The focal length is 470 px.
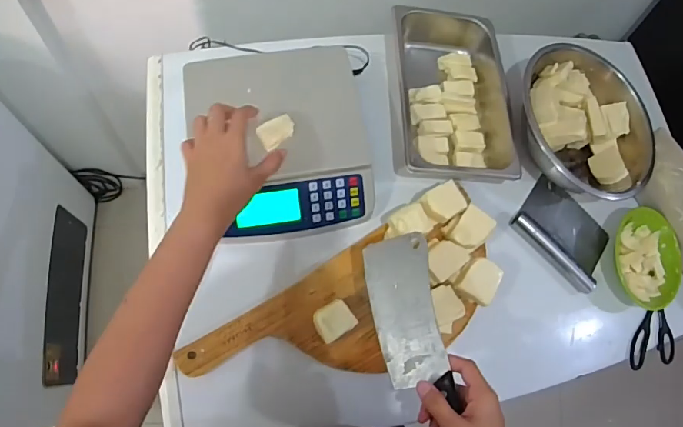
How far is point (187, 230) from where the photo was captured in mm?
390

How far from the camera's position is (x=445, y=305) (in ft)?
1.749

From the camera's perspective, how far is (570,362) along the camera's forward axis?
0.588 metres

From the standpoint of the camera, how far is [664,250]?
2.025 feet

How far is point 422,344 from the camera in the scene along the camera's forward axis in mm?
439

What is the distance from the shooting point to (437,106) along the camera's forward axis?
2.109ft

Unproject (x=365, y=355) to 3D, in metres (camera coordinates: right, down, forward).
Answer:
(0.032, 0.166, 0.538)

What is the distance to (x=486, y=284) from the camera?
0.538 metres

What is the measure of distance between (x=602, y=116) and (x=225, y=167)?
0.565m

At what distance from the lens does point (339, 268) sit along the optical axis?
0.569 meters

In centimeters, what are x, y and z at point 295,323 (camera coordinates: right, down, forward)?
(-5.1, 12.6, 53.2)

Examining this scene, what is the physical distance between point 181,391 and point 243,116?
0.321m

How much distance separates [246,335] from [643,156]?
0.616m

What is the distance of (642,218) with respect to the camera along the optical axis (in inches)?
24.48

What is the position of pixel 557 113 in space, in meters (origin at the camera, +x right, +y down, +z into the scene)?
(0.314, -0.139, 0.616)
